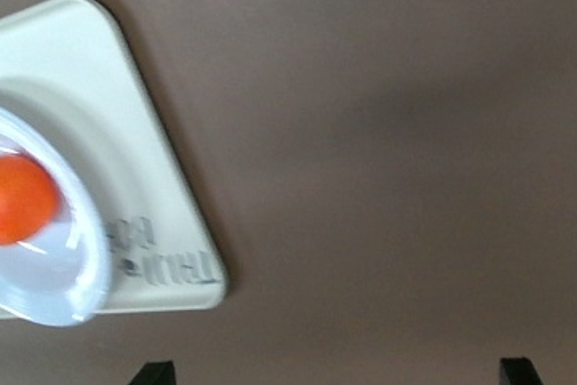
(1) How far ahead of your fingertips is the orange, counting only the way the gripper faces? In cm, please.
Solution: 32.4 cm.
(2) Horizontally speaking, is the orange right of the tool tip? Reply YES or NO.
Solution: NO.
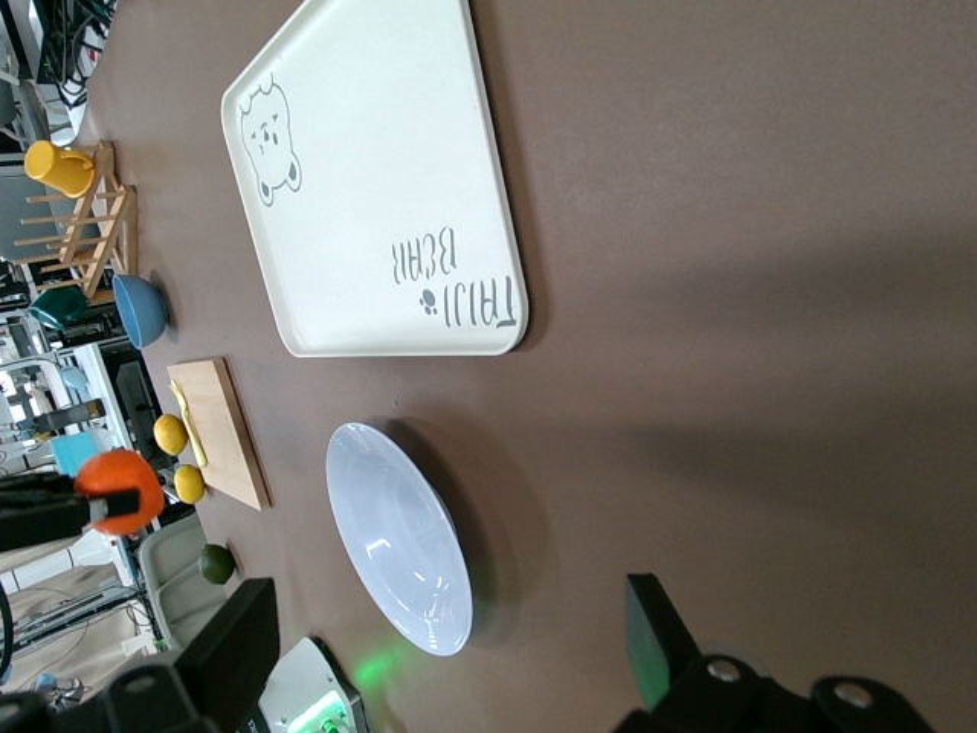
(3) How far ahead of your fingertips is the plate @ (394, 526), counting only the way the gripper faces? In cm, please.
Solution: 39.2 cm.
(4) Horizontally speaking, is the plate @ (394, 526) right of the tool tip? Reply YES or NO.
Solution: NO.
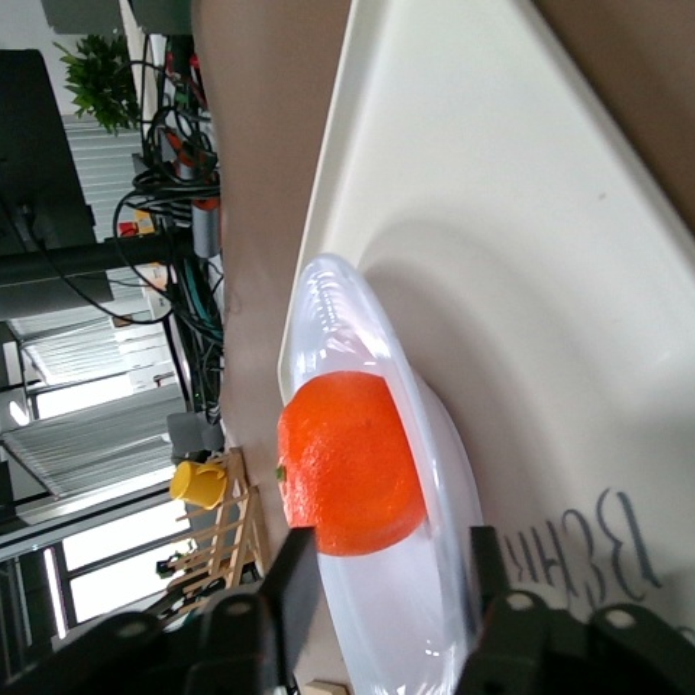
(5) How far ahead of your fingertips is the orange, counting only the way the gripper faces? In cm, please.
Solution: 3.7 cm.
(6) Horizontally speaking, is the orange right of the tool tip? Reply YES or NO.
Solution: NO.
